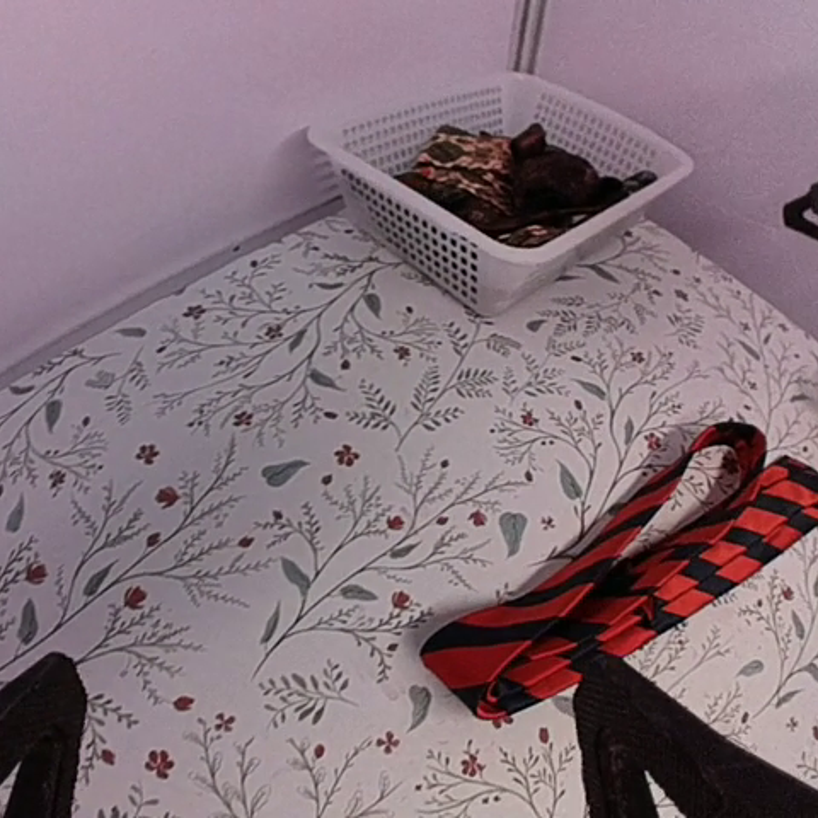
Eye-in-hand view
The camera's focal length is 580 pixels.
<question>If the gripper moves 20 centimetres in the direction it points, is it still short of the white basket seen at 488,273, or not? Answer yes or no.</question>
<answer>Yes.</answer>
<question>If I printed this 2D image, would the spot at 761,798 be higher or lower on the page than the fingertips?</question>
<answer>Lower.</answer>
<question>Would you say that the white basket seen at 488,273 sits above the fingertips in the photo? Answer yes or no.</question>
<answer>Yes.</answer>
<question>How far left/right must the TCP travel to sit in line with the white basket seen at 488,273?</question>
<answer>11.9 centimetres to the right.</answer>
